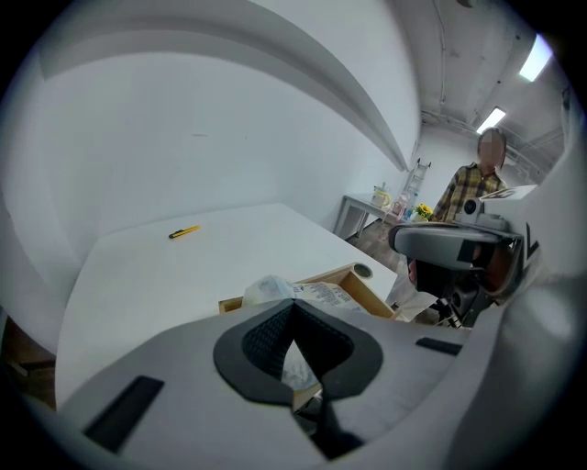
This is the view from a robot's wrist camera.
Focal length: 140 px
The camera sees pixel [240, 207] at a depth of 23.9 inches.
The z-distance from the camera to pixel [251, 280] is 10.7 inches.
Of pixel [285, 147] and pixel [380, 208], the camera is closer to pixel [285, 147].
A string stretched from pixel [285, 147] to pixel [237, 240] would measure 19.9 inches.
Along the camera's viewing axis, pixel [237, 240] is 14.8 inches out.
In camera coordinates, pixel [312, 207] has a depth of 38.6 inches.
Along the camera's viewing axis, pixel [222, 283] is 9.8 inches out.
